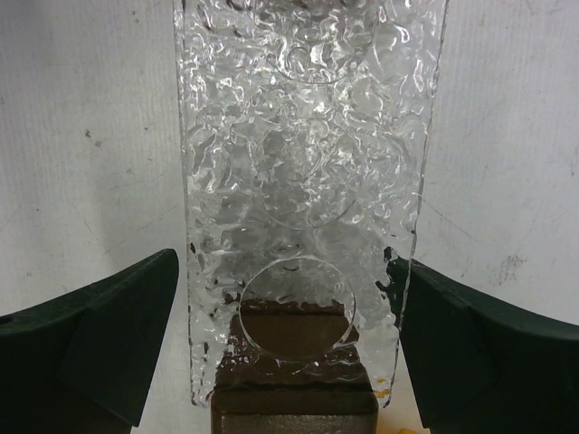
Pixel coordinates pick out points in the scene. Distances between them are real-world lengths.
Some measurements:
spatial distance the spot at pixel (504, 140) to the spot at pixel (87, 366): 20.1 centimeters
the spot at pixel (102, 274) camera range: 19.1 centimeters
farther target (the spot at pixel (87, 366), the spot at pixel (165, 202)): The spot at pixel (165, 202)
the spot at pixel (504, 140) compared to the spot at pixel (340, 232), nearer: The spot at pixel (340, 232)
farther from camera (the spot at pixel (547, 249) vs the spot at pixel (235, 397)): The spot at pixel (547, 249)
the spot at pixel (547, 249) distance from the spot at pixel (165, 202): 21.2 centimeters
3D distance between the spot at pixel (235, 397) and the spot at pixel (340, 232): 6.6 centimeters
